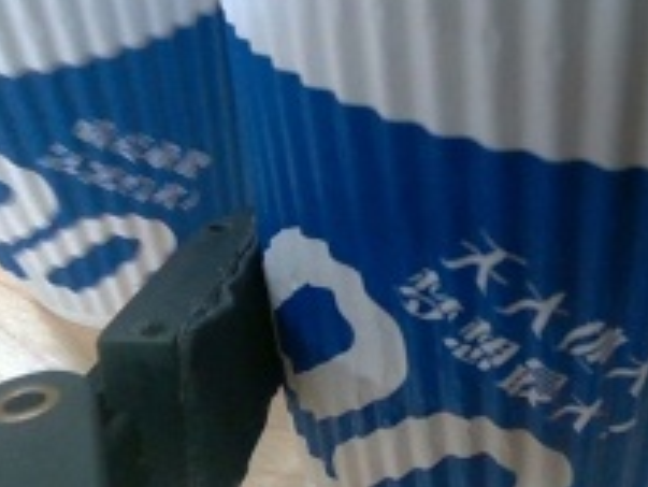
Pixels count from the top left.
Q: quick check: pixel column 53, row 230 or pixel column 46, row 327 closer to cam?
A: pixel column 53, row 230
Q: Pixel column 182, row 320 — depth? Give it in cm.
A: 6.8 centimeters
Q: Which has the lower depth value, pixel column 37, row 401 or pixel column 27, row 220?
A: pixel column 37, row 401
